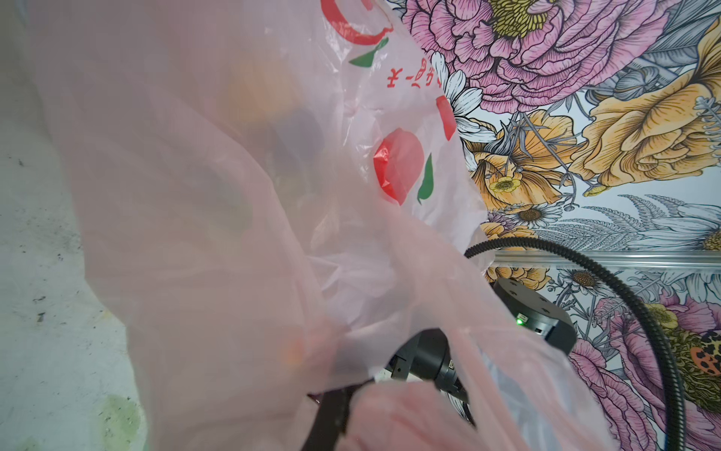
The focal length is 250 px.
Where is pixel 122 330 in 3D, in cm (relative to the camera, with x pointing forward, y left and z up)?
(19.8, 18.1, -8.2)

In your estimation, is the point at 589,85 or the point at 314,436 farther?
the point at 589,85

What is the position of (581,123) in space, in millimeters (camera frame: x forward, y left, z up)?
(470, -425, 165)

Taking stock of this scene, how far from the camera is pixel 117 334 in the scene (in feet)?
0.64

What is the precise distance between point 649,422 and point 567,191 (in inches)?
20.91

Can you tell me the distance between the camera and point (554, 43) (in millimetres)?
383

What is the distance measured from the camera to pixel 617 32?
35.7 centimetres

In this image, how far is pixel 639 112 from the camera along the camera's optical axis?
0.43 m

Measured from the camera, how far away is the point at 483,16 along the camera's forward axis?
375 mm

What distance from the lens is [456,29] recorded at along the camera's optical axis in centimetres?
39.6

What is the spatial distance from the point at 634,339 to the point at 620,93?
2.052 feet

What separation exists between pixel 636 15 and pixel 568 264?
67.0cm

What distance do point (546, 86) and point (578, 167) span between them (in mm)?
219

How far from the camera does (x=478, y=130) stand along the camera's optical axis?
52.8cm

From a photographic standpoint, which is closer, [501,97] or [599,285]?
[501,97]

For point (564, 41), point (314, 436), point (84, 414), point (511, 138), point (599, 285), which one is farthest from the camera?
point (599, 285)

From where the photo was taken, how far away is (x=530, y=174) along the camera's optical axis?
58.9cm

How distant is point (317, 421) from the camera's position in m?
0.07

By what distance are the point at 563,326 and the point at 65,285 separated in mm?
391

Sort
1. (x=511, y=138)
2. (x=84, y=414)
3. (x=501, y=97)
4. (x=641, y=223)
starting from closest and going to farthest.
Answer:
(x=84, y=414)
(x=501, y=97)
(x=511, y=138)
(x=641, y=223)

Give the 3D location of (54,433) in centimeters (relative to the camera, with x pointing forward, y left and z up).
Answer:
(16.8, 19.8, -13.4)

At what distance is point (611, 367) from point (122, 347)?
1.02 m

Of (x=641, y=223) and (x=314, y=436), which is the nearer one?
(x=314, y=436)
